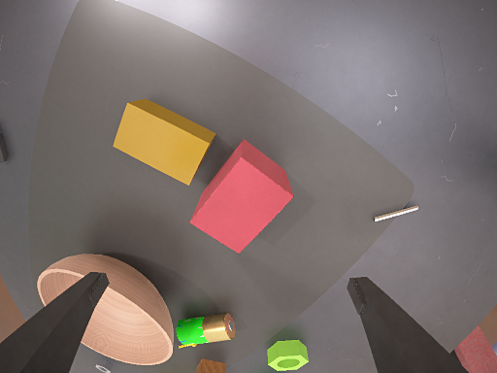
Horizontal alignment with the driver bit requires moving which way, left or right? Format: JSON
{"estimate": "right"}
whats the distance to the battery from the gripper fingers
[centimetres] Format: JSON
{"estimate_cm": 14.4}
How far forward until the jaws are level with the block at (242, 197), in centimetres? Format: JSON
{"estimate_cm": 4.6}
